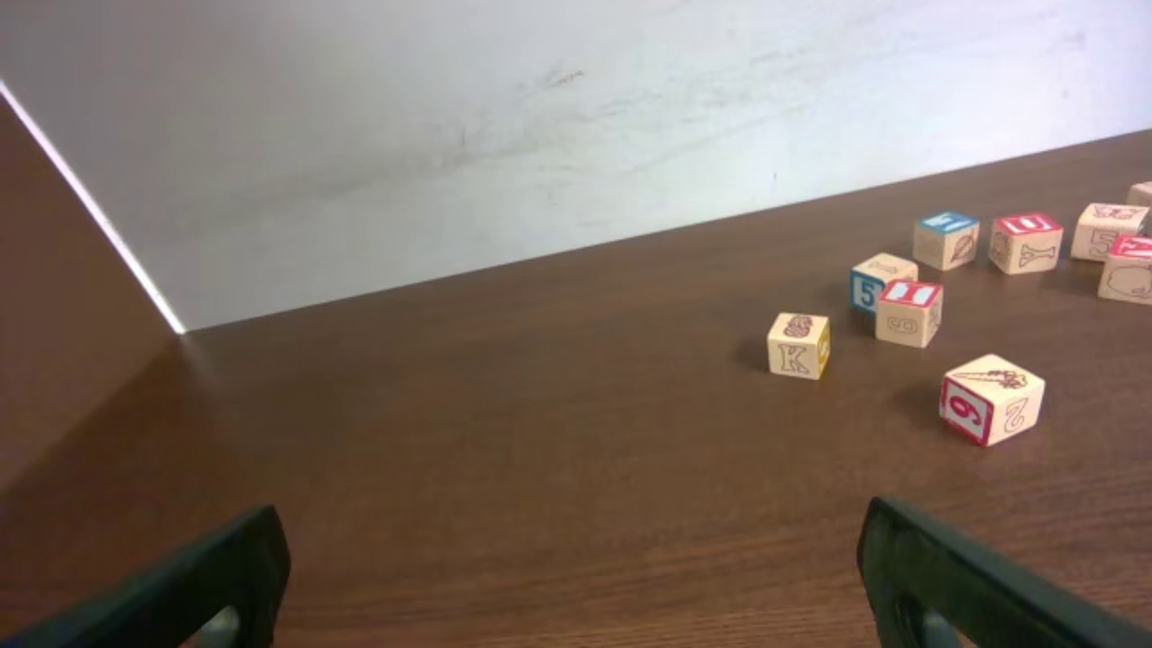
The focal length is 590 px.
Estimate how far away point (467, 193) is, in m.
0.61
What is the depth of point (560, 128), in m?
0.57
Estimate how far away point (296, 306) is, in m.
0.69
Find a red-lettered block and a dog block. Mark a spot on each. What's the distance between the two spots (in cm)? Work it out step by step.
Red-lettered block: pixel (1026, 234), depth ~ 39.2 cm
Dog block: pixel (801, 332), depth ~ 35.9 cm
Gap across the image ~ 17.9 cm
Depth gap = 39.2 - 35.9 = 3.3 cm
Distance = sqrt(gap across the image**2 + depth gap**2) = sqrt(17.9**2 + 3.3**2) = 18.2 cm
